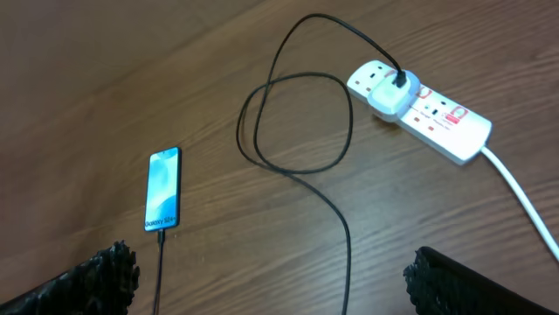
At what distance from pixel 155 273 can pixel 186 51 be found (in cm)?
49.3

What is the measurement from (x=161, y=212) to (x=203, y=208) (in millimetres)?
88

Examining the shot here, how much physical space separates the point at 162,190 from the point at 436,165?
1.525 ft

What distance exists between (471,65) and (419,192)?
0.686 feet

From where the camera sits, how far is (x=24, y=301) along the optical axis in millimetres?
60

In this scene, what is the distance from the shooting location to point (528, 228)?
32.5cm

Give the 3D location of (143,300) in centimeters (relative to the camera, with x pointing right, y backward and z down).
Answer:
(-22.8, -48.0, 24.6)

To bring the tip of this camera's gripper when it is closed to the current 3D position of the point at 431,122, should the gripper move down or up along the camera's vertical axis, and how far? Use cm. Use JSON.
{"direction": "up", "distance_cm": 8.1}

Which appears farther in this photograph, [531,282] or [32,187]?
[32,187]

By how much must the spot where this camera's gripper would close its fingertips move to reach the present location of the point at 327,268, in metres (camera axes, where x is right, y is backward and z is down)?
(0.070, -0.296, 0.120)

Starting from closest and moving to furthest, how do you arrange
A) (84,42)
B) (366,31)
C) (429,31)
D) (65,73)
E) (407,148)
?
(407,148), (429,31), (366,31), (84,42), (65,73)

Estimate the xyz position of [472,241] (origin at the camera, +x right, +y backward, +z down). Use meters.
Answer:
(0.237, -0.341, 0.103)

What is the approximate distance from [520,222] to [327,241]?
0.231 m

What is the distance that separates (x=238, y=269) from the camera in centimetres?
43.8

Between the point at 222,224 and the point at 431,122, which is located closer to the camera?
the point at 431,122

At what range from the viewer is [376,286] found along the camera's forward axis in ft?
1.185

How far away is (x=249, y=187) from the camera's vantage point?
0.482 m

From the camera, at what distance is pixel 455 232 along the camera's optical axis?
0.350 m

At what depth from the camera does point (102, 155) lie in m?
0.658

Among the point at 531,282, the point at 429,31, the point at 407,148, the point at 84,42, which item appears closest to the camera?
the point at 531,282

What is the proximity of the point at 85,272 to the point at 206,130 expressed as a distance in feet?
1.657

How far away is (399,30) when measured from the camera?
48.0 cm

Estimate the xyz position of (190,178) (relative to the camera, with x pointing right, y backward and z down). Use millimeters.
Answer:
(-162, -534, 43)

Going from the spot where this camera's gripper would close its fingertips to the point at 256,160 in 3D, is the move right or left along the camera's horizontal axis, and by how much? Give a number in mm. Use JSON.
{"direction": "left", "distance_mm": 36}

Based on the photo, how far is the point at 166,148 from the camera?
23.11 inches

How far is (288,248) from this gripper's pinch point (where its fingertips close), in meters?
0.342

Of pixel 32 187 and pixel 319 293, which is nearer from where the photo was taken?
pixel 319 293
